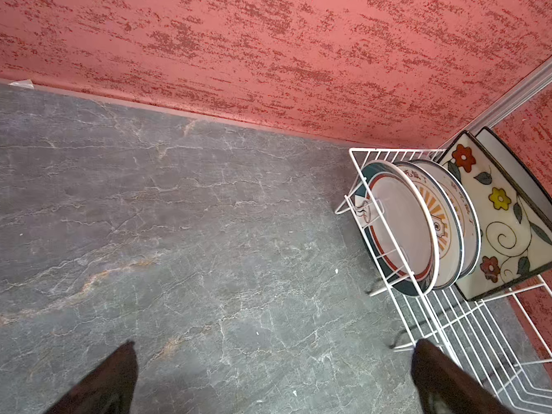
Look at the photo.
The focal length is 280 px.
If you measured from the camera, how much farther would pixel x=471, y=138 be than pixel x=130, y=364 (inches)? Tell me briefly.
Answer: About 13.4 in.
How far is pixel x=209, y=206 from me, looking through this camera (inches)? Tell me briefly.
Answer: Maybe 16.8 in.
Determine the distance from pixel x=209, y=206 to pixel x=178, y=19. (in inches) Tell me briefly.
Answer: My estimate is 9.9 in.
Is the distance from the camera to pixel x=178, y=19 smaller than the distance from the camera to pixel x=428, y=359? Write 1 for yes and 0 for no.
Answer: 0
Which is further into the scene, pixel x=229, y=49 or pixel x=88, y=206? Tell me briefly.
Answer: I'd go with pixel x=229, y=49.
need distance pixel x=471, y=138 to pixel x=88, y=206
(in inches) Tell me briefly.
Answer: Close to 21.9 in.
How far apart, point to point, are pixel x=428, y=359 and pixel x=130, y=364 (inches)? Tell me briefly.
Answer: Roughly 3.7 in in a straight line.
